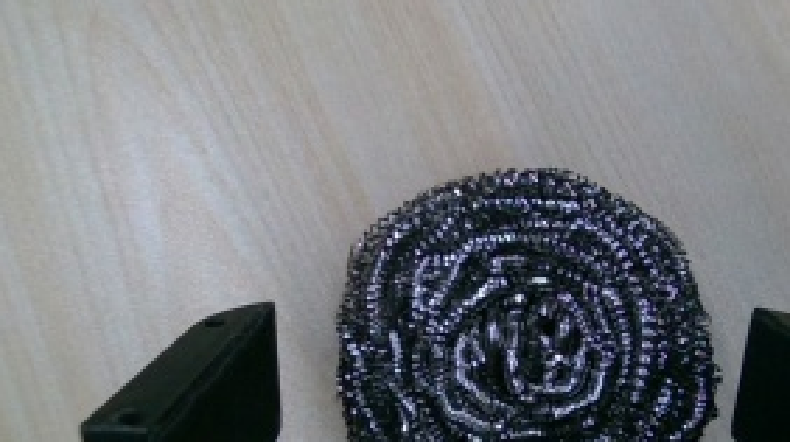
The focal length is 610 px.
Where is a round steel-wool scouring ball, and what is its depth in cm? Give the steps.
Position in the image: (528, 376)
Opposite edges: (344, 400), (706, 328)
Size in the image = sqrt((706 - 344)^2 + (400 - 328)^2) = 369 px
Actual size: about 5.6 cm
Depth = focal length * actual size / size in the image = 610 * 5.6 / 369 = 9.3 cm
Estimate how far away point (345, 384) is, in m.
0.090
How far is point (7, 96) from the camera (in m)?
0.131
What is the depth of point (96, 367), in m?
0.126
